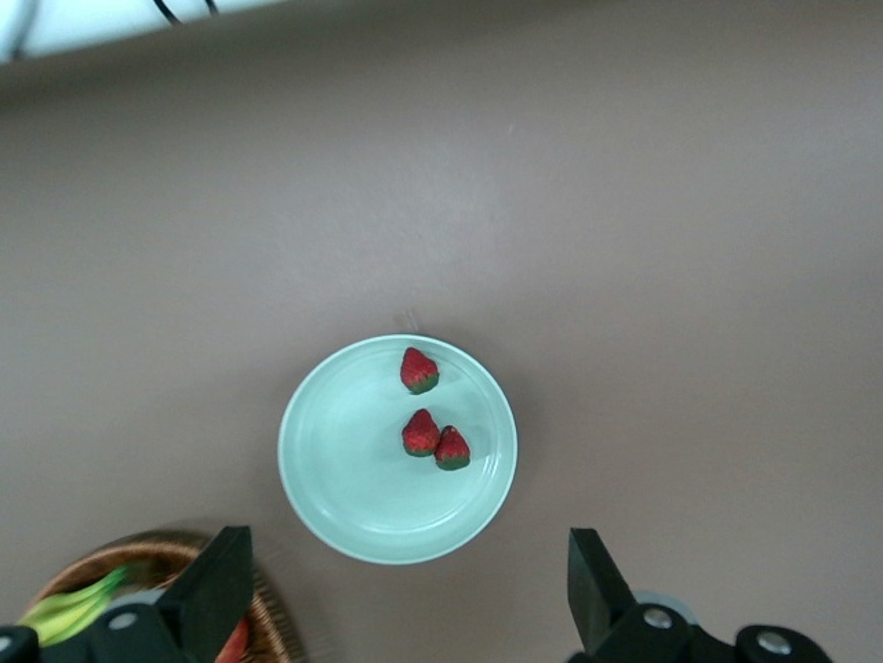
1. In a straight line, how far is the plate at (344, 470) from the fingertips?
Approximately 31.5 centimeters.
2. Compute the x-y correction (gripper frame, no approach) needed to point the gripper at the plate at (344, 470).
7.9 centimeters left; 7.9 centimeters down.
